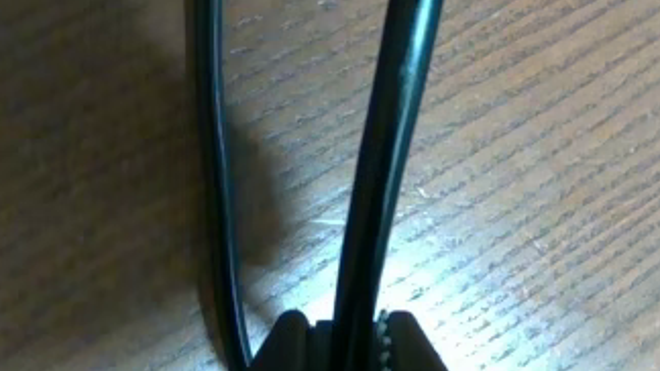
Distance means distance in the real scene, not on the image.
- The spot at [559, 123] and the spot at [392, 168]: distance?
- Around 6.6 cm.
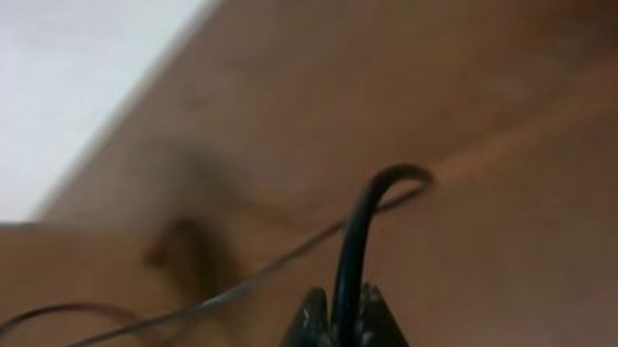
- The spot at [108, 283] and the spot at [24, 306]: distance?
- Around 42.2 cm.
